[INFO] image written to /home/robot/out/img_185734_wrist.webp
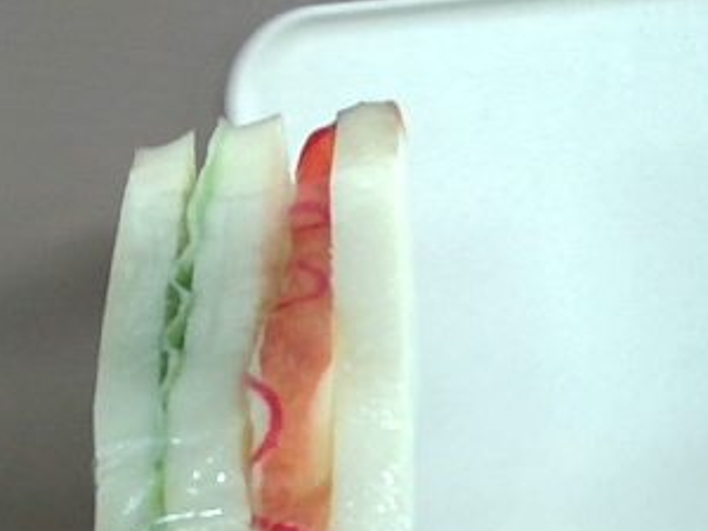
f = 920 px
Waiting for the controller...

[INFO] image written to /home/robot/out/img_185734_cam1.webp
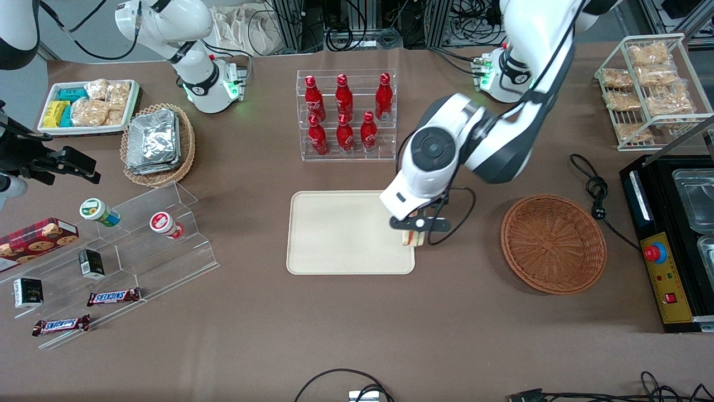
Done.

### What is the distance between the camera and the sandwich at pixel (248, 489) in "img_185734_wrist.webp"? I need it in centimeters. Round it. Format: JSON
{"estimate_cm": 13}

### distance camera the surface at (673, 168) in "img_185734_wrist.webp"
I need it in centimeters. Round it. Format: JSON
{"estimate_cm": 35}

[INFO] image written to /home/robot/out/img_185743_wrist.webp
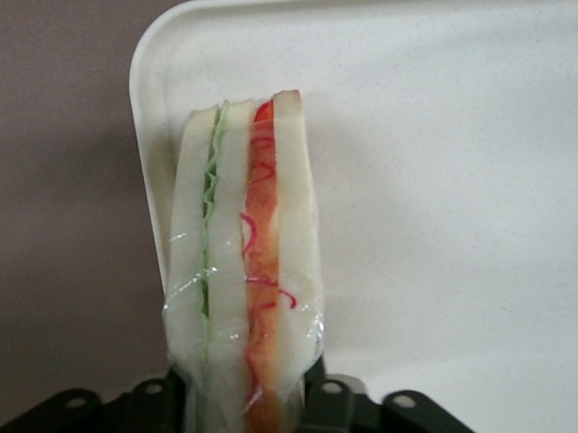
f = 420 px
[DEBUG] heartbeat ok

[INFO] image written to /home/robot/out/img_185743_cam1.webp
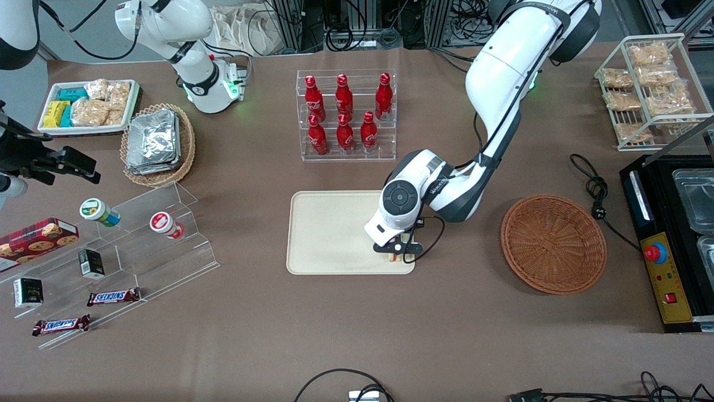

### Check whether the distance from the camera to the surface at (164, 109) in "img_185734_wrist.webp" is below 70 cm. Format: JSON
{"estimate": true}

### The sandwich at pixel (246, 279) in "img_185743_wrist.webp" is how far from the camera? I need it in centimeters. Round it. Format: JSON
{"estimate_cm": 13}

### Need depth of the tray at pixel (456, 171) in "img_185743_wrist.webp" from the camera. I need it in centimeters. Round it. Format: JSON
{"estimate_cm": 19}

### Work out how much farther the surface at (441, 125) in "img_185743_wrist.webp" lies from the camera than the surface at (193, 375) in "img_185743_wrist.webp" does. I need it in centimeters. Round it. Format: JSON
{"estimate_cm": 6}

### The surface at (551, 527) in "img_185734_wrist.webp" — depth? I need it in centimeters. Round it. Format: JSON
{"estimate_cm": 37}

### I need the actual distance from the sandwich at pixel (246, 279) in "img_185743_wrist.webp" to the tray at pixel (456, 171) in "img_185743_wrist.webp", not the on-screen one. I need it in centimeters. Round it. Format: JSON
{"estimate_cm": 11}

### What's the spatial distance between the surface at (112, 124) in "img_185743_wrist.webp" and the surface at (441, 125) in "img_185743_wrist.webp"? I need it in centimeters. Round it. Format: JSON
{"estimate_cm": 15}

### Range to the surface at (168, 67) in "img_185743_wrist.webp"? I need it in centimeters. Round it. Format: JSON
{"estimate_cm": 18}

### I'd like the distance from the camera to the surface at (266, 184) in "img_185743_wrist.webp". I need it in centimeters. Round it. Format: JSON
{"estimate_cm": 14}

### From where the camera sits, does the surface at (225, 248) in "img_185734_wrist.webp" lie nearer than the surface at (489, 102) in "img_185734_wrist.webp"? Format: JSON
{"estimate": true}

